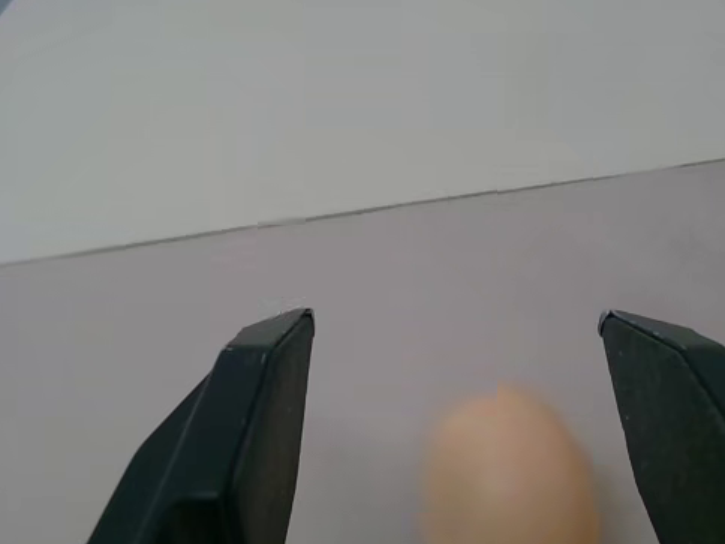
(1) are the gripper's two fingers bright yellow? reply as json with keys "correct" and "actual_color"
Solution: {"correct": false, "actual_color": "black"}
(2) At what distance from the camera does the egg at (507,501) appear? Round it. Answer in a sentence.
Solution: I'd say 4 in.
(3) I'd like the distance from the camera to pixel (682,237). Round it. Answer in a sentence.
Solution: It's 7 in away.
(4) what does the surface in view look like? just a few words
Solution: plain pale grey surface
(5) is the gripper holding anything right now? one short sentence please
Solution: it doesn't look like it's holding anything, the fingers are open.
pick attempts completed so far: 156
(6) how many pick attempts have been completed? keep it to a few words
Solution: 156 pick attempts
